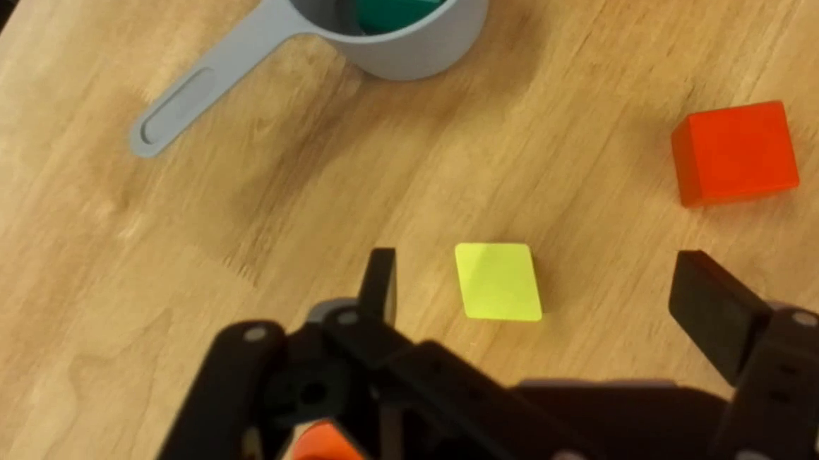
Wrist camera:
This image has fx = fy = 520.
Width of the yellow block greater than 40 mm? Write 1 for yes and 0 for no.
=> 0
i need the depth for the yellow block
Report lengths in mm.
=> 192
